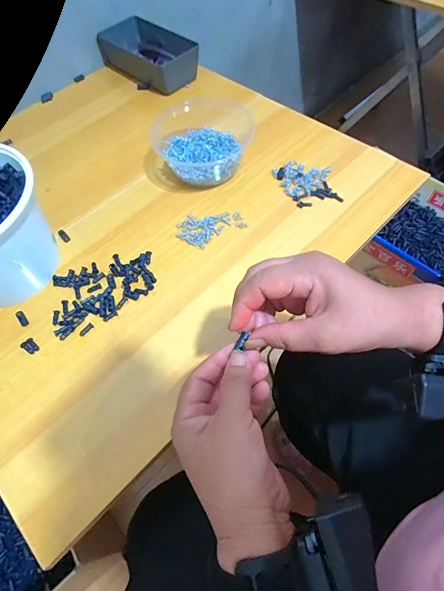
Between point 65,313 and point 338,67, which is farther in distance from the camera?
point 338,67

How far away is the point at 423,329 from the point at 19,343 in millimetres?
384

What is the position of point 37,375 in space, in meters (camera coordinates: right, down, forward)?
(-0.190, 0.083, 0.365)

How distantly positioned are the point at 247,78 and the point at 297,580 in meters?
1.045

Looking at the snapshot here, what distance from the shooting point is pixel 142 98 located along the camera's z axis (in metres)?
0.608

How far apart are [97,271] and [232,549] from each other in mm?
322

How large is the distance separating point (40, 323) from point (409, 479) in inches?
16.84

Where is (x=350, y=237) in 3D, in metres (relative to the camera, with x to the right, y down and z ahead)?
(0.156, -0.071, 0.432)

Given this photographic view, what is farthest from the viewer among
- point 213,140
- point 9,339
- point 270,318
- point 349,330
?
point 213,140

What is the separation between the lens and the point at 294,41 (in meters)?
1.005

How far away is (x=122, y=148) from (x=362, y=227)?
369 mm

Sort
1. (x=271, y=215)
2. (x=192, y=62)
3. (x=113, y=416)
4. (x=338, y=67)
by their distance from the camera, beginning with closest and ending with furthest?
(x=113, y=416) < (x=271, y=215) < (x=192, y=62) < (x=338, y=67)

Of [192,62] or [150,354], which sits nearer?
[150,354]

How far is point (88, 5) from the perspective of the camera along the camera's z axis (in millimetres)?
582

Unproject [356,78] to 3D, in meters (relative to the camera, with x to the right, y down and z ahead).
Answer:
(0.406, -0.659, 1.075)

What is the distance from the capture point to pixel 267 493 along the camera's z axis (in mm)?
212

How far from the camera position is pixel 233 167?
46.8cm

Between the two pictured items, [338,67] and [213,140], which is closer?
[213,140]

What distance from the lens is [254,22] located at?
0.859m

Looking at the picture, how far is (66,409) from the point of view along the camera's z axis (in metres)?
0.344

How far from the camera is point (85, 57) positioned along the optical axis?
2.054 feet

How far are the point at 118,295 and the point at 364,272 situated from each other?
0.717 meters

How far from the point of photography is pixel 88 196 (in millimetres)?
501
